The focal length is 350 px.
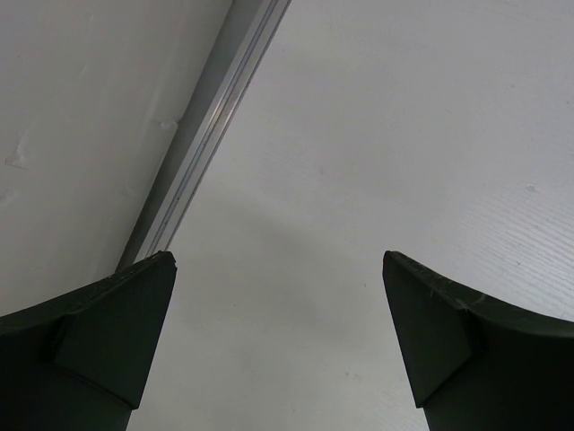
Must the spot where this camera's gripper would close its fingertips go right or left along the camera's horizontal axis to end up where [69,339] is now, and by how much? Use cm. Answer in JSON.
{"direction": "left", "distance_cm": 4.6}

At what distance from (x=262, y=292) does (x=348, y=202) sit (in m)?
0.11

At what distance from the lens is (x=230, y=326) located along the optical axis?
31.2cm

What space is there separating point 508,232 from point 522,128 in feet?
0.25

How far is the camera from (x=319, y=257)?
0.29 metres

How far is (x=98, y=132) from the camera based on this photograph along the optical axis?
323mm

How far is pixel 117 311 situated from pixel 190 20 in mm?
356

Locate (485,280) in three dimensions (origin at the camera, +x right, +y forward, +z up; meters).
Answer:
(0.142, 0.252, -0.043)

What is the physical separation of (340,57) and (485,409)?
0.957 ft

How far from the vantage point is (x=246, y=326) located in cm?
30.7

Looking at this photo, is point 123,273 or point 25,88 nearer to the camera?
point 123,273

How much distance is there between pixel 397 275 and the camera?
13.0 cm

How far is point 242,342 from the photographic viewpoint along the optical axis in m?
0.31

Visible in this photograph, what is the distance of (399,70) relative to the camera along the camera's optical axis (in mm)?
285

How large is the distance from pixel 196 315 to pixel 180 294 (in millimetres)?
26

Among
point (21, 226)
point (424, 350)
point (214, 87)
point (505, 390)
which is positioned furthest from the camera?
point (214, 87)

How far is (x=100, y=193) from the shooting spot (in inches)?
14.02

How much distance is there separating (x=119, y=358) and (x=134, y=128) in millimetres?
309

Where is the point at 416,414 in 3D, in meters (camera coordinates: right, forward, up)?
(0.095, 0.259, -0.144)

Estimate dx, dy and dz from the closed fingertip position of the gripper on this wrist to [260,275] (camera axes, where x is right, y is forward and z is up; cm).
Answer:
(-1.9, 15.8, -3.1)

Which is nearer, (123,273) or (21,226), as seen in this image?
(123,273)

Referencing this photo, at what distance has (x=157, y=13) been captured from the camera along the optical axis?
0.33m

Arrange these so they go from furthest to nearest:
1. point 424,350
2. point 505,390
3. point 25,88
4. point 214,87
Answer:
point 214,87, point 25,88, point 424,350, point 505,390

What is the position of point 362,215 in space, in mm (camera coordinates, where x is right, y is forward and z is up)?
(59, 284, 4)

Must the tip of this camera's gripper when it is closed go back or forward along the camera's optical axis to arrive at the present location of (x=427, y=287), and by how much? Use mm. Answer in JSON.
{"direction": "back", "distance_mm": 48}

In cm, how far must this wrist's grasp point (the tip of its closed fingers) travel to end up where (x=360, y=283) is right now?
14.8

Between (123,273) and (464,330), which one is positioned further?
(123,273)
